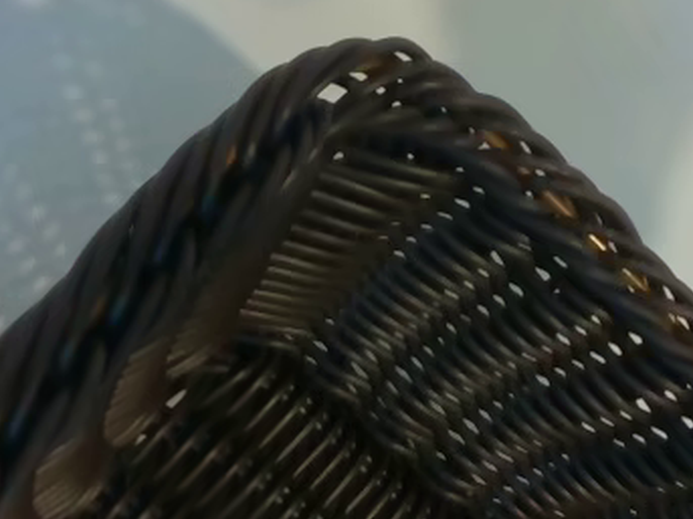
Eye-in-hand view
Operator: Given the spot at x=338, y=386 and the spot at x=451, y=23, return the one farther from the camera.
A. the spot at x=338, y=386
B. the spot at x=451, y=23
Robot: B
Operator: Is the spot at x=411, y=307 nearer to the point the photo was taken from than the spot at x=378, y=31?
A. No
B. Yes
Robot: B
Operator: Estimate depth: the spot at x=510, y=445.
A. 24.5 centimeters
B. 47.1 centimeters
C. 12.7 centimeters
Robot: A
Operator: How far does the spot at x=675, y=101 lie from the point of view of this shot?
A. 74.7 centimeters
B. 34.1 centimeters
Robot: B
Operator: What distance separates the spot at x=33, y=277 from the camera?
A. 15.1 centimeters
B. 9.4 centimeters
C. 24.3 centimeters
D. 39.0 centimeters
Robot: C
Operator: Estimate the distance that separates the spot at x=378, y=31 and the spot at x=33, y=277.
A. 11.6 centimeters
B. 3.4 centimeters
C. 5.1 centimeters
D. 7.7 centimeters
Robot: A
